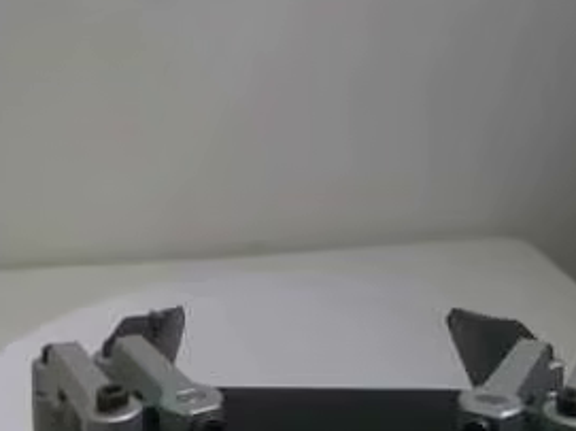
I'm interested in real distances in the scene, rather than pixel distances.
Find the distance between pixel x=94, y=149 and pixel x=534, y=211. Answer in a sentence.
=> Taking depth into account, pixel x=94, y=149 and pixel x=534, y=211 are 17.0 in apart.
Tell me which of pixel x=332, y=353 and pixel x=94, y=149 is more distant from the lens. Answer in a sentence.
=> Seen from the camera, of pixel x=332, y=353 and pixel x=94, y=149 the further one is pixel x=94, y=149.
I want to know how far pixel x=534, y=211 is from the camera. Tell me briefly.
=> In camera coordinates, pixel x=534, y=211 has a depth of 27.2 in.
depth from camera for pixel x=370, y=255
Tell me briefly.
=> Pixel x=370, y=255 has a depth from the camera of 26.2 in.
distance from camera to pixel x=458, y=287? Tell me briefly.
=> The camera is separated from pixel x=458, y=287 by 22.9 in.
Based on this photo, what's the distance between pixel x=458, y=287 and pixel x=530, y=166? Answer in a sentence.
=> The actual distance between pixel x=458, y=287 and pixel x=530, y=166 is close to 6.8 in.
Please determine how far apart pixel x=407, y=24 and pixel x=370, y=255 are. Answer in a sentence.
=> The direct distance between pixel x=407, y=24 and pixel x=370, y=255 works out to 8.6 in.
How far back from the lens is pixel x=407, y=24? Tell me briefly.
=> Pixel x=407, y=24 sits 24.9 in from the camera.
